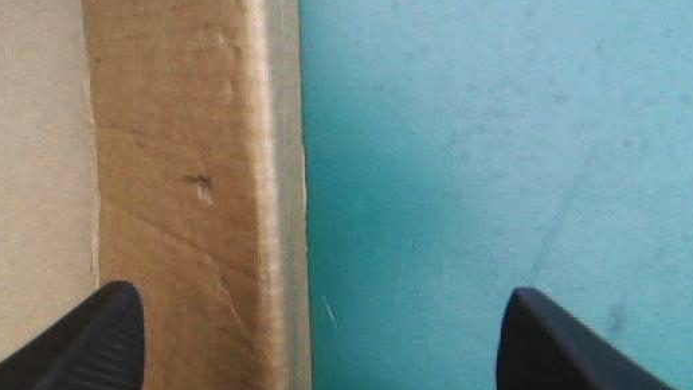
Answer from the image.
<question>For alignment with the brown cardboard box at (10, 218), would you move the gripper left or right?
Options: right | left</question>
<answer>left</answer>
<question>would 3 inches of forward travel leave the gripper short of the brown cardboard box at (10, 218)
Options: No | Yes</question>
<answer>Yes</answer>
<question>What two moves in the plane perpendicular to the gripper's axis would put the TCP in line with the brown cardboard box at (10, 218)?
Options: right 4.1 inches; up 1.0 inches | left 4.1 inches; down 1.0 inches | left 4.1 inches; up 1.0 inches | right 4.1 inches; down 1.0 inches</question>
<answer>left 4.1 inches; down 1.0 inches</answer>
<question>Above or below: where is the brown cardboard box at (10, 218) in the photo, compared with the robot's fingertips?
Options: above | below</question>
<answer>above</answer>
